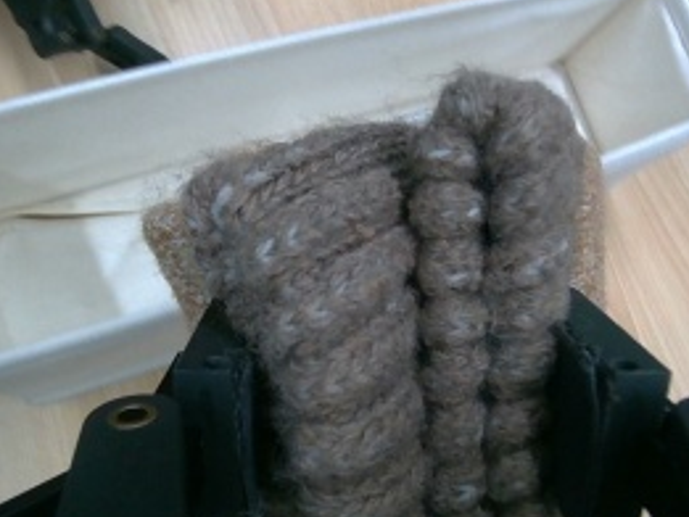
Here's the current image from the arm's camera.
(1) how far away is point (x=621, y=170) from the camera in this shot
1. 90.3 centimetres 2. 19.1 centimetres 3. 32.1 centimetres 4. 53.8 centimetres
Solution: 3
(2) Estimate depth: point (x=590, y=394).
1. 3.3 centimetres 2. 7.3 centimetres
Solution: 2
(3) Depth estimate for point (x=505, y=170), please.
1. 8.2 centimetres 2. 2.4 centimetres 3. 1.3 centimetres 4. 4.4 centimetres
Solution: 1
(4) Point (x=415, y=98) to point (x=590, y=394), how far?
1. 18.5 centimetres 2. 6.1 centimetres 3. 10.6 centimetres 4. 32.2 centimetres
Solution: 4
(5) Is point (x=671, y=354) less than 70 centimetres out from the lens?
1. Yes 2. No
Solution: 1
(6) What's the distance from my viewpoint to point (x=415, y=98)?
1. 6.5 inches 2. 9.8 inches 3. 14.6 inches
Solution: 3
